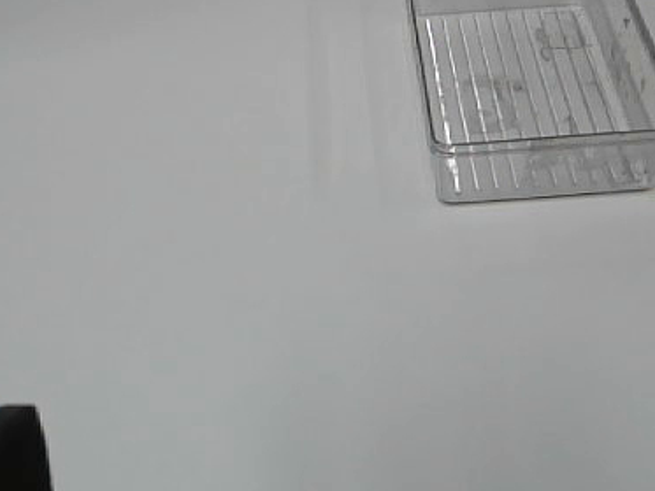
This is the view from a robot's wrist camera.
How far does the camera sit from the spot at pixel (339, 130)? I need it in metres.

Around 0.522 metres.

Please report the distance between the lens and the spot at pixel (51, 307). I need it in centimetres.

Around 45.0 centimetres.

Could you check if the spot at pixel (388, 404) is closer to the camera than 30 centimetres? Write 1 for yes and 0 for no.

0

